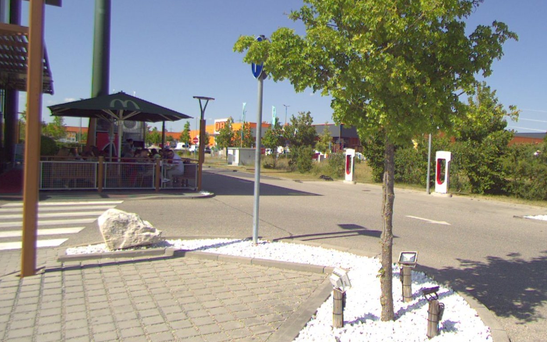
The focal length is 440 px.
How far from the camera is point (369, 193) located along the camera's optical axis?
1641cm

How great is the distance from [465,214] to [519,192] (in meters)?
8.68

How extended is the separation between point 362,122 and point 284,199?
9.36 m

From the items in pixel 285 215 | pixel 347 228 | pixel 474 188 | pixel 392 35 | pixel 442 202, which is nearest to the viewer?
pixel 392 35

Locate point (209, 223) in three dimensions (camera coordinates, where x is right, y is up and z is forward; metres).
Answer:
(-1.19, -0.95, 8.49)

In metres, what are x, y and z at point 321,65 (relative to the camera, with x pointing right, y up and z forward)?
(0.42, 0.89, 3.80)

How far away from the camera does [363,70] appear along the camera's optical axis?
324 centimetres

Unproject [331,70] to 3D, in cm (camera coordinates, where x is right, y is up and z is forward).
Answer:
(48, 81, 362)

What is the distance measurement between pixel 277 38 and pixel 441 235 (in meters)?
5.42

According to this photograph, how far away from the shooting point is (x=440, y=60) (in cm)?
386

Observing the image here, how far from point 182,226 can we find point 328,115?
4.91m

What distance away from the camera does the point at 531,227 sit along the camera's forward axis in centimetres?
953

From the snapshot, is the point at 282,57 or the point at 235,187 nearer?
the point at 282,57

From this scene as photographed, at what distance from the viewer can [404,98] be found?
311cm

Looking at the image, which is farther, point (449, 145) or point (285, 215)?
point (449, 145)

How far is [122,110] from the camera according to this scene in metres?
16.4

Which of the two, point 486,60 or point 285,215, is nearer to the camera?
point 486,60

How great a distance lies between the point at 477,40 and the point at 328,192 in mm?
12539

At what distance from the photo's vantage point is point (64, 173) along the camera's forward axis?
1320 cm

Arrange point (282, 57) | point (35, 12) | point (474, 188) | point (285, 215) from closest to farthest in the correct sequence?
1. point (282, 57)
2. point (35, 12)
3. point (285, 215)
4. point (474, 188)

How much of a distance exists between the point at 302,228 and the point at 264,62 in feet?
15.5

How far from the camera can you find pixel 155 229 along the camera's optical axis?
25.5 feet

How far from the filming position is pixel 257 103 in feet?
21.5
